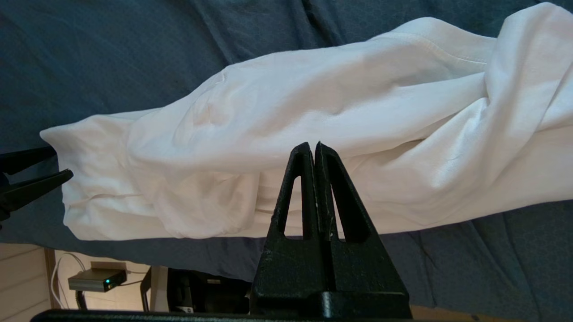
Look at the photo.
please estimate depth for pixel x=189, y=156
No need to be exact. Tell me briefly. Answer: Approximately 11 inches.
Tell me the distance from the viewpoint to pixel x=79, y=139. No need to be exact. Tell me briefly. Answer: 15 inches or so.
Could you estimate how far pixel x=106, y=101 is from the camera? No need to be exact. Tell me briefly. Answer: 15 inches or so.
